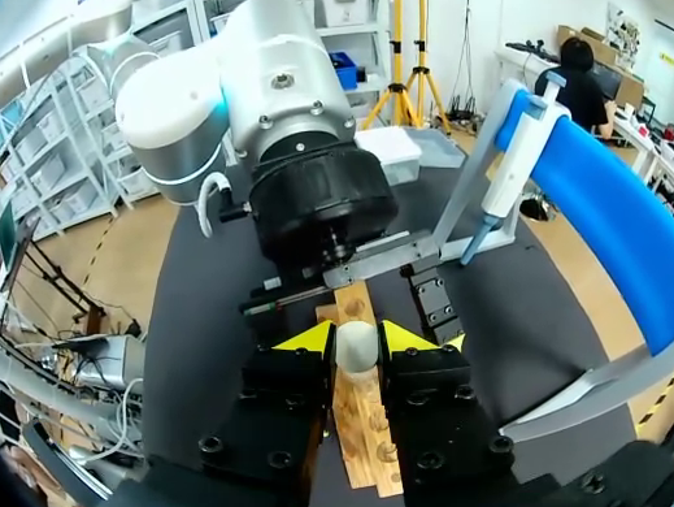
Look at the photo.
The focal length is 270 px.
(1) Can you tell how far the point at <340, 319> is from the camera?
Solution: Roughly 274 mm.
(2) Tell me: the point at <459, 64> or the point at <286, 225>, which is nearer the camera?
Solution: The point at <286, 225>.
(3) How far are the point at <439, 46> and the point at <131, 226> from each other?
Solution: Roughly 3005 mm.
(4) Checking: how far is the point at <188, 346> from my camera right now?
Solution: Roughly 358 mm.
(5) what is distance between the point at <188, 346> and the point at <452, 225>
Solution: Roughly 420 mm.
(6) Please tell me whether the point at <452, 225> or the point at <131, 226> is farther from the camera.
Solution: The point at <131, 226>.
